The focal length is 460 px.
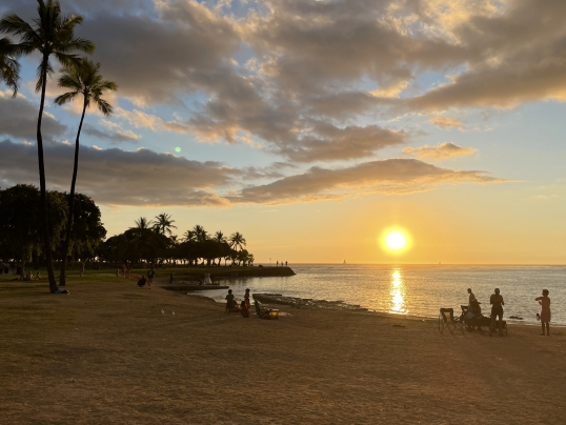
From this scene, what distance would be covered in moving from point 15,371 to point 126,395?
3.04m

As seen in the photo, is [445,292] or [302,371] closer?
[302,371]

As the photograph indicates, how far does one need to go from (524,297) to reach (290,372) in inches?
2403

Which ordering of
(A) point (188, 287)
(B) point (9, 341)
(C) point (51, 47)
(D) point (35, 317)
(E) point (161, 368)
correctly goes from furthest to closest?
1. (A) point (188, 287)
2. (C) point (51, 47)
3. (D) point (35, 317)
4. (B) point (9, 341)
5. (E) point (161, 368)

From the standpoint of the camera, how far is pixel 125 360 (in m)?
11.7

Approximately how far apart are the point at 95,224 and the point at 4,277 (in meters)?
12.4

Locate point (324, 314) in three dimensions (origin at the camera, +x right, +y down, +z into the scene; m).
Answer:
(2.52, 6.14, 28.07)

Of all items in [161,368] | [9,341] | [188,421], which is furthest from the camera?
[9,341]

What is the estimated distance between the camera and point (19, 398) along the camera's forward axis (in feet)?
27.1

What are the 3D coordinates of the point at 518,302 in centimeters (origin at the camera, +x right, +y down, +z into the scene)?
(2707, 1035, 5320)

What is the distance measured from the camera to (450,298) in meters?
60.4

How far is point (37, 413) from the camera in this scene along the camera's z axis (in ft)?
24.6

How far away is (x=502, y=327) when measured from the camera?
18.8m

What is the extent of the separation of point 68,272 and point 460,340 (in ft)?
219

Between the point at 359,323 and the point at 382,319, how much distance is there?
131 inches

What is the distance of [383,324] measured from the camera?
22286 mm

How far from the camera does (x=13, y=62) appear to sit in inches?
1281

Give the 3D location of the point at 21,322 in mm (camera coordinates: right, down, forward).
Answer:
(-9440, 3968, 16805)

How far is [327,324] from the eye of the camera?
21748 millimetres

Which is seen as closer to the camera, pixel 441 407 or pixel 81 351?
pixel 441 407

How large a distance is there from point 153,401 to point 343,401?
11.6 feet

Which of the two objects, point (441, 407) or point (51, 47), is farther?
point (51, 47)

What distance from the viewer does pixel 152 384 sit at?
31.5ft
